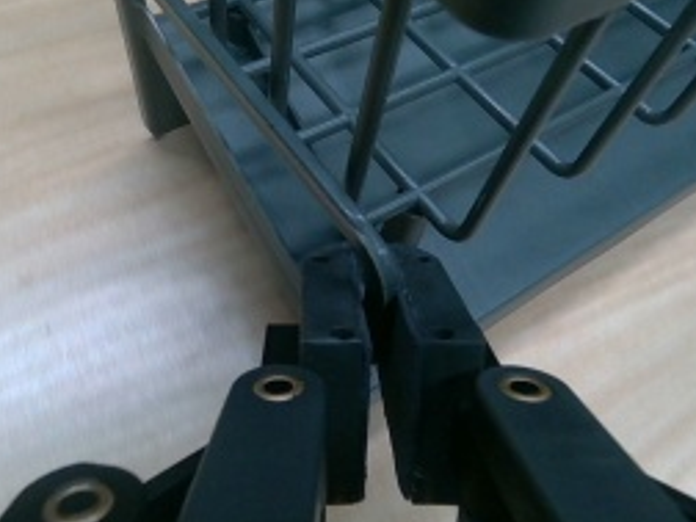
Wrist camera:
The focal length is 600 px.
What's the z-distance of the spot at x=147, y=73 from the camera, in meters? Around 0.139 m.
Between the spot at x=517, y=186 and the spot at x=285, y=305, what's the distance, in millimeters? Somewhere around 62 mm.
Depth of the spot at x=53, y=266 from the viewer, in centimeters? Around 13.8 cm.
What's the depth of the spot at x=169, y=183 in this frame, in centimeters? The spot at x=169, y=183 sits about 15.5 cm away.
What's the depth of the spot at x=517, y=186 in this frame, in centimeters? The depth is 14.6 cm.
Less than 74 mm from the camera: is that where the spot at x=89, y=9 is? No.
